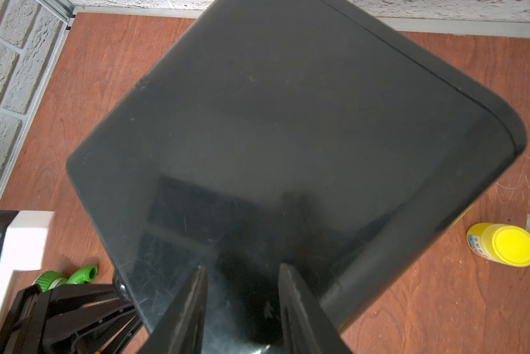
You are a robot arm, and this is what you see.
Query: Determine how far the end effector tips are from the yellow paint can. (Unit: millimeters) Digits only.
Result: 256
